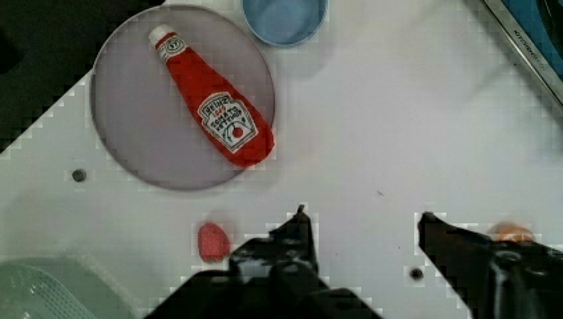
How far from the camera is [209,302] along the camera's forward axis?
0.092 meters

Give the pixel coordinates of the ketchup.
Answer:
[217, 110]

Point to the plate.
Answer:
[125, 133]

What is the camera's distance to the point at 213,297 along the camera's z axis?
9.5cm

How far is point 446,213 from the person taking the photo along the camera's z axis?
0.563 meters
